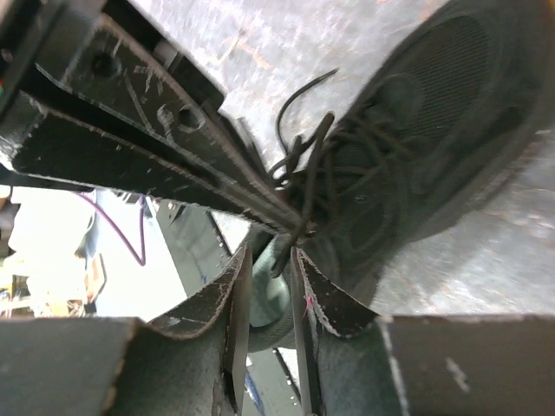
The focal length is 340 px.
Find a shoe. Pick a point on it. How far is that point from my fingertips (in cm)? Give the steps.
Where the fingertips would meet: pixel (271, 256), depth ≈ 14.9 cm
Shoe: pixel (434, 133), depth ≈ 16.2 cm
Forward = object depth - fingertip depth = 16.2 - 14.9 = 1.3 cm
Right of the fingertips ≈ 7.8 cm
Down from the fingertips ≈ -5.7 cm
Total distance = sqrt(forward^2 + right^2 + down^2) = sqrt(1.3^2 + 7.8^2 + (-5.7)^2) = 9.7 cm
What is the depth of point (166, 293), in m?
0.52
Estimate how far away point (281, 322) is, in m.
0.21
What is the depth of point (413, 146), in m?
0.16
